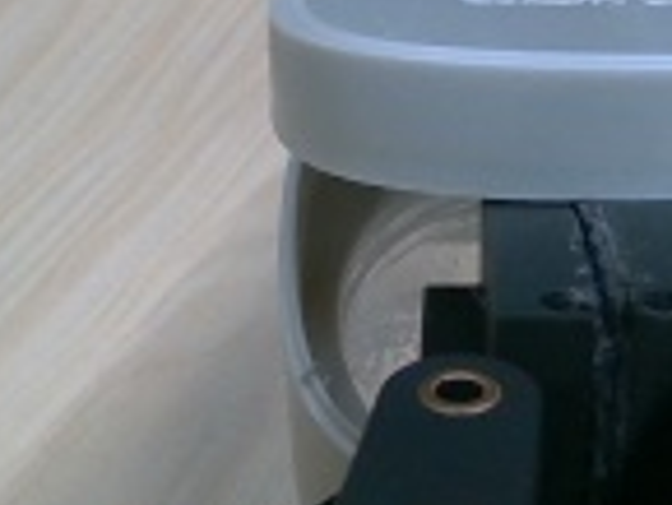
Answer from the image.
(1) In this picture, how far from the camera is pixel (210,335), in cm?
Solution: 25 cm
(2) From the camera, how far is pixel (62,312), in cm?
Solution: 25 cm
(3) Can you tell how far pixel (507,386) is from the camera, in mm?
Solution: 72 mm
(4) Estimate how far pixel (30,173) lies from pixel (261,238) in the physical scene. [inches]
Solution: 3 in
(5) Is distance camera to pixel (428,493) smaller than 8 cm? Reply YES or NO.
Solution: YES
